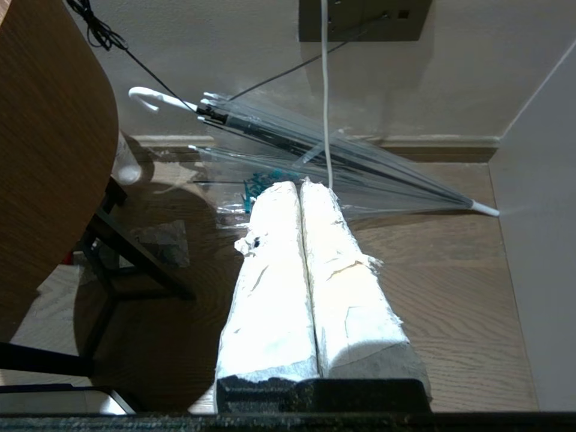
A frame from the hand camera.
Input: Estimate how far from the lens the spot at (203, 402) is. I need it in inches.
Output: 26.4 inches, roughly.
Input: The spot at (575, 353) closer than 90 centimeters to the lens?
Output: yes
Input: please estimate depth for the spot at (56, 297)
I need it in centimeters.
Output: Close to 73.1 centimeters.
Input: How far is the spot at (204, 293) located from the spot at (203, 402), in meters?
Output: About 0.193 meters.
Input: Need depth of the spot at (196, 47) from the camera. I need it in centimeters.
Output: It's roughly 58.7 centimeters from the lens.
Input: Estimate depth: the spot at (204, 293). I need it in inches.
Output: Roughly 28.9 inches.
